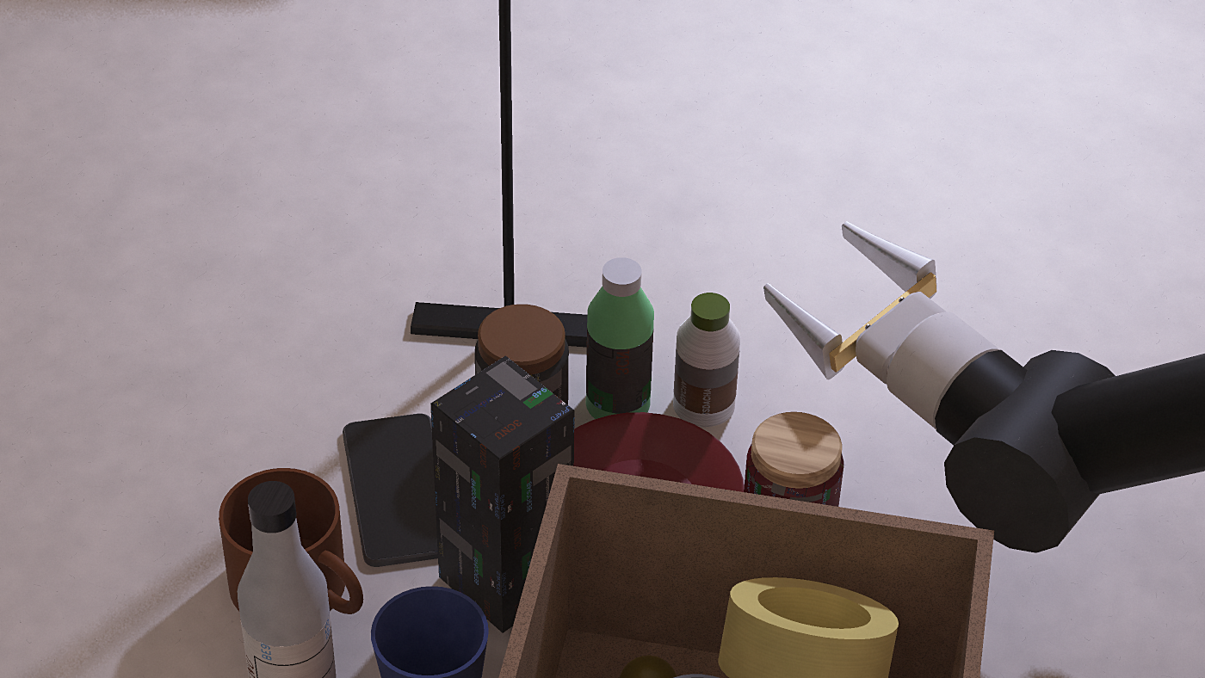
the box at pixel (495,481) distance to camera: 5.4 ft.
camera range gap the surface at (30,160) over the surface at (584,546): 1.4 ft.
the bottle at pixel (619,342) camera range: 6.1 ft.
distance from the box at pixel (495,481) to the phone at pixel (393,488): 0.7 ft.
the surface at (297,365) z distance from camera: 6.4 ft.
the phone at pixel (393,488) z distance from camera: 6.1 ft.
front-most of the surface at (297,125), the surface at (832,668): The surface at (832,668).
